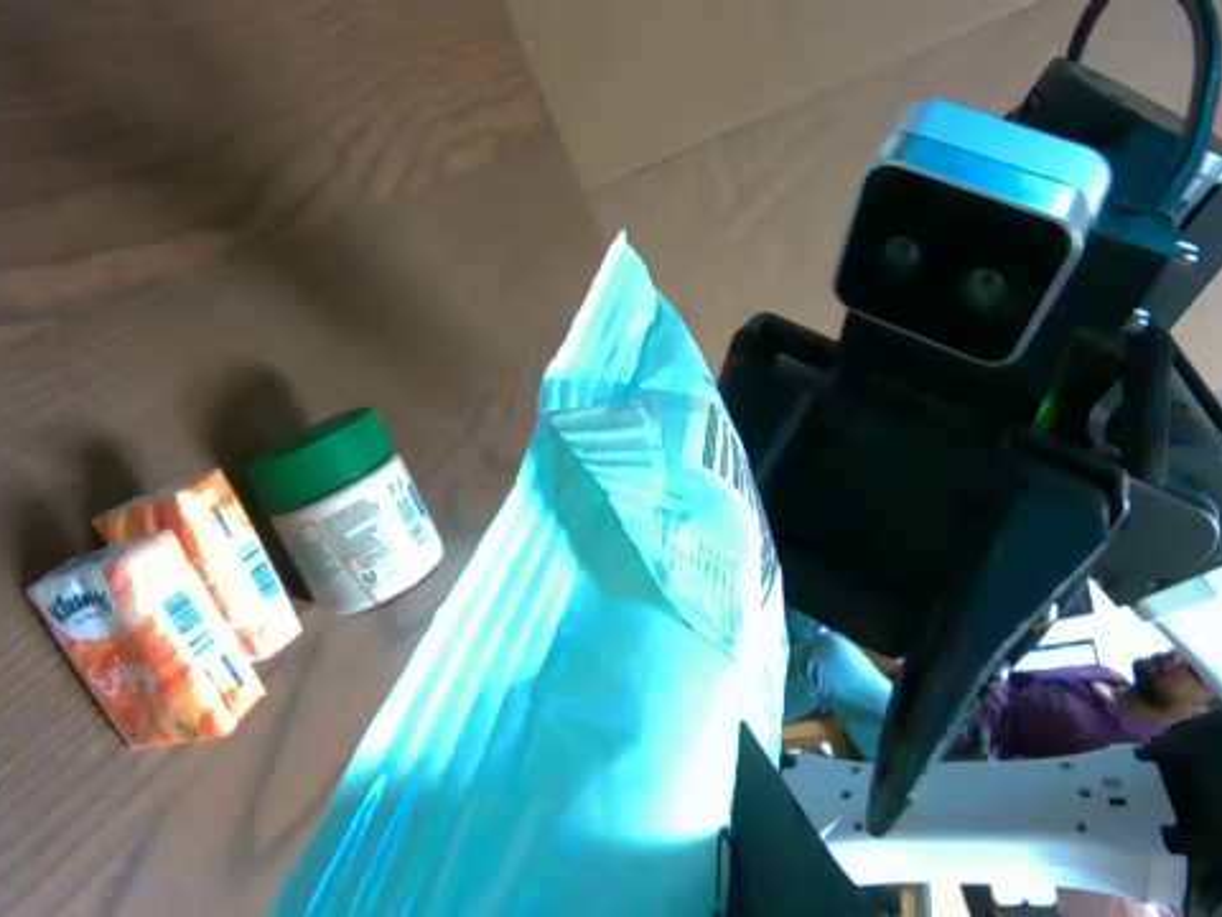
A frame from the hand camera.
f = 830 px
Which way must the jar move to reach the teal packet, left or right?
Options: left | right
Answer: right
Does the jar span less than 40 millimetres in width?
Options: No | Yes
Answer: No
Is the teal packet a place that the jar reaches by moving closer to the camera or farther from the camera?
Options: closer | farther
Answer: closer
